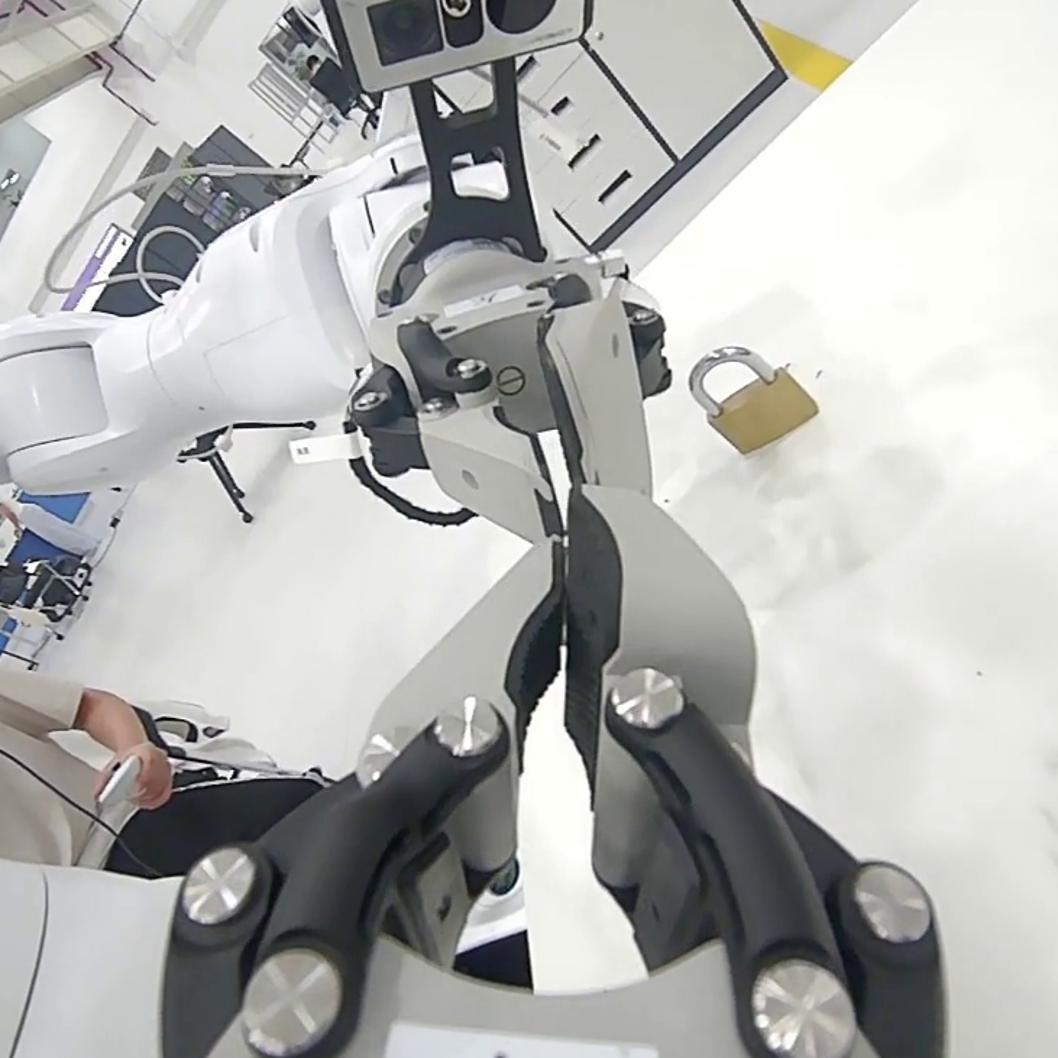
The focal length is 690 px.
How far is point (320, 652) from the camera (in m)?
2.608
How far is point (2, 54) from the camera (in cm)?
506.1
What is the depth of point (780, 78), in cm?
210.7
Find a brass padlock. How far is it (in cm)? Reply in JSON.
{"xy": [772, 403], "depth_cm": 34.1}
